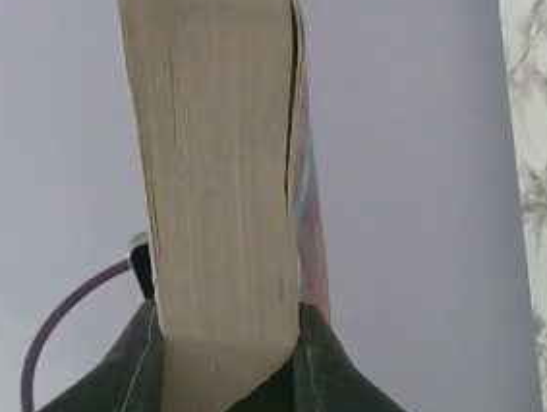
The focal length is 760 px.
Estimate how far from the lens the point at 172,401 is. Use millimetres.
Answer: 121
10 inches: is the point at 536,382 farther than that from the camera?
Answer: yes
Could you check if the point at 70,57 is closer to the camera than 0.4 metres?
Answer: no
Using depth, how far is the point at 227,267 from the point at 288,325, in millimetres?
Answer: 15
